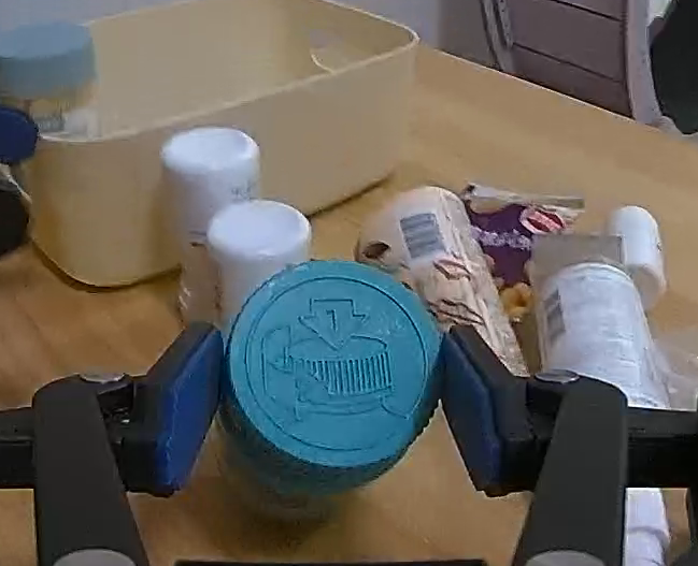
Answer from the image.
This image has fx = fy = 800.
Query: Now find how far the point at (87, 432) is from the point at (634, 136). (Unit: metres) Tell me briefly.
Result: Around 0.412 meters.
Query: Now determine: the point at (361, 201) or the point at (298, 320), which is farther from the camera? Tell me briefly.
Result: Farther: the point at (361, 201)
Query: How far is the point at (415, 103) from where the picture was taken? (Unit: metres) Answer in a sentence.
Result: The depth is 0.478 meters.
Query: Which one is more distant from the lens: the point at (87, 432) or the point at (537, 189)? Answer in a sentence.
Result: The point at (537, 189) is further away.
